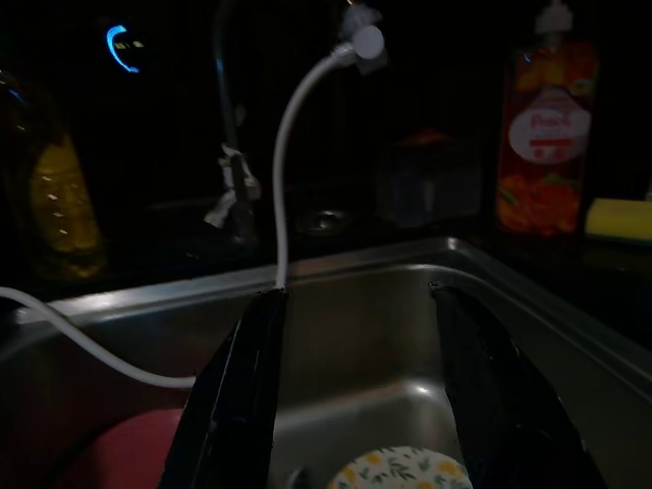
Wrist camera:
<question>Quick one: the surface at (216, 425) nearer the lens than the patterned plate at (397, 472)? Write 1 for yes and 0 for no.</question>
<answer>1</answer>
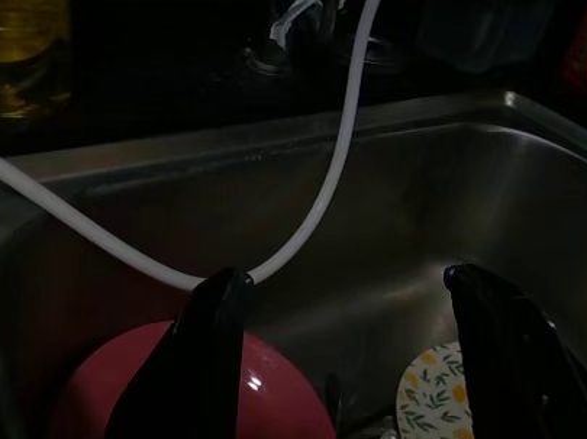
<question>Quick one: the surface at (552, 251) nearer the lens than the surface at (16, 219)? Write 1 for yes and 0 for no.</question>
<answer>0</answer>
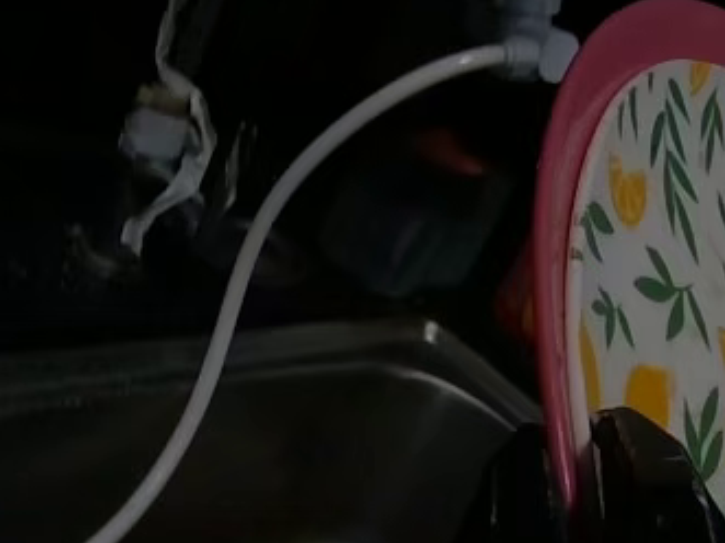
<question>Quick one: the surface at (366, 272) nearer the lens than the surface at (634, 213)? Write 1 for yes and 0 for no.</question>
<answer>0</answer>
